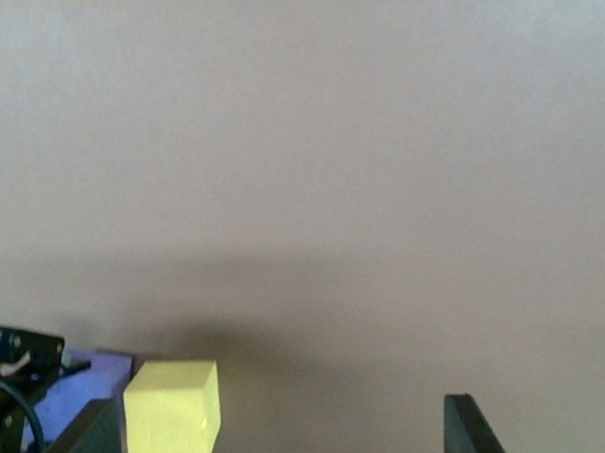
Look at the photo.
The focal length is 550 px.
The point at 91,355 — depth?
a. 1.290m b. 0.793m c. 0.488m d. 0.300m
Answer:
c
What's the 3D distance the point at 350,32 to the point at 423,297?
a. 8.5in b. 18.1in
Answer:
a
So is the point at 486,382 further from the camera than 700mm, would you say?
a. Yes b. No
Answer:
b
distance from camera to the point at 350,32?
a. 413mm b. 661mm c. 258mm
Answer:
a
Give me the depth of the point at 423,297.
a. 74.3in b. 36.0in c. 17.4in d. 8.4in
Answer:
c
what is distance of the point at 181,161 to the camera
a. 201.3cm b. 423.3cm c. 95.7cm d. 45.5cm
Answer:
d
